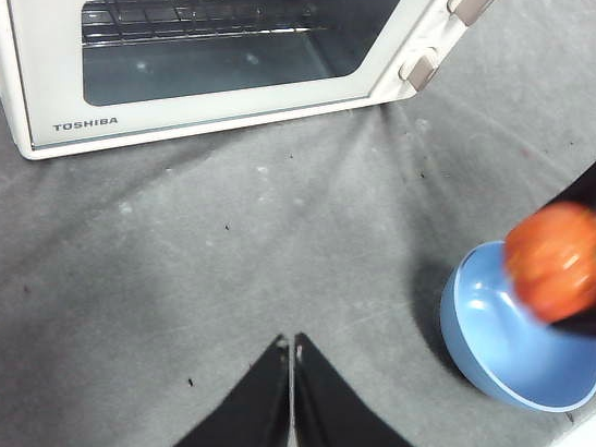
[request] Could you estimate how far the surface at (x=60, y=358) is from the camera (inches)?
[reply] 12.3
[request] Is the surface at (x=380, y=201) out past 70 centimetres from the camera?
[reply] No.
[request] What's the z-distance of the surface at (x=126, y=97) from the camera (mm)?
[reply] 333
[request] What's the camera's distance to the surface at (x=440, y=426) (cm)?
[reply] 38.2
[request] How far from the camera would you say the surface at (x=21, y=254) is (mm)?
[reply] 333
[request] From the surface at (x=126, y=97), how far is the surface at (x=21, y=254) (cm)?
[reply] 12.8
